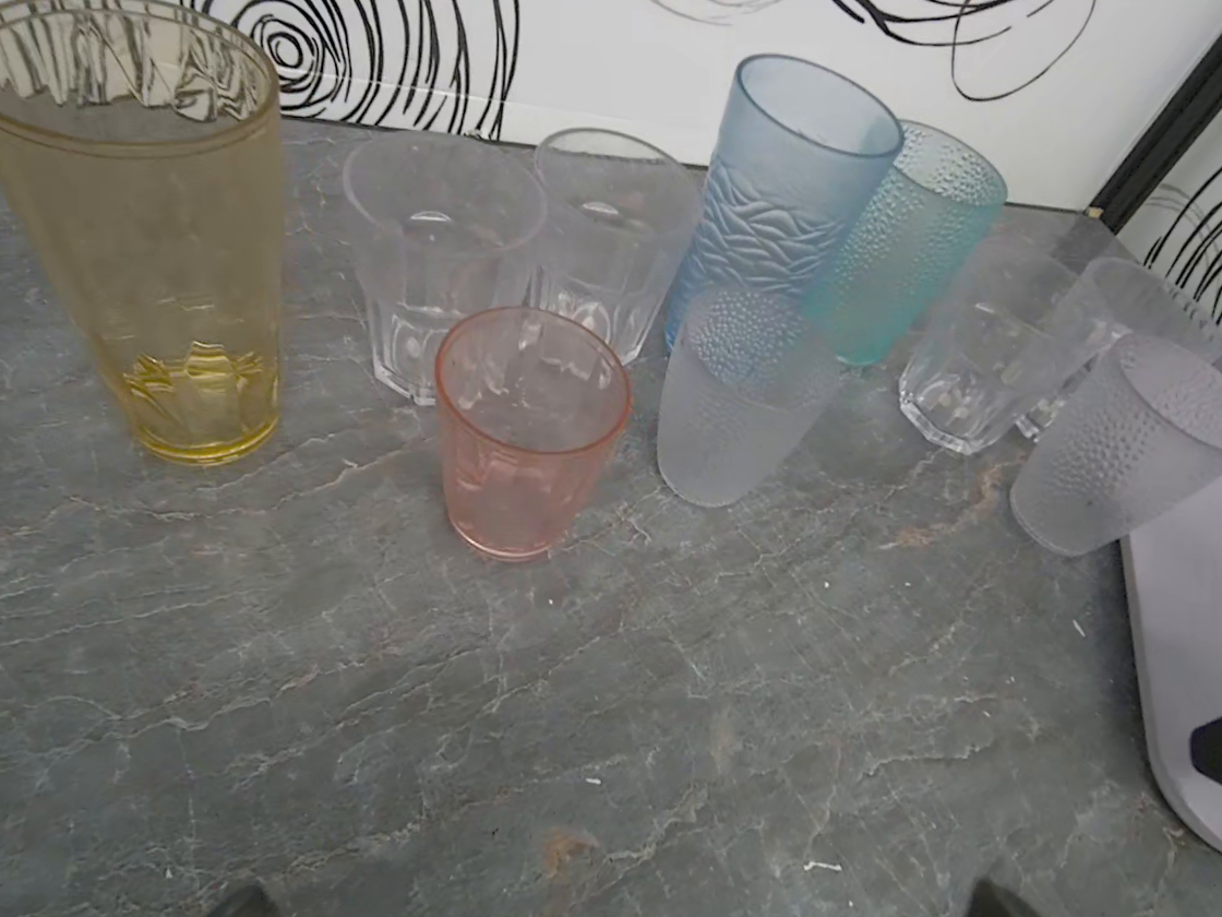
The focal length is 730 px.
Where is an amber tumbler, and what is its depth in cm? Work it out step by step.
Position in the image: (117, 95)
Opposite edges: (44, 266), (282, 149)
Apparent size = √((282 - 44)² + (266 - 149)²) = 265 px
Physical size ≈ 8.2 cm
Depth = focal length × physical size / apparent size = 730 × 8.2 / 265 = 22.6 cm
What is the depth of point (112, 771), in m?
0.24
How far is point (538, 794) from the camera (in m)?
0.26
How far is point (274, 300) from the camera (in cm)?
27.4
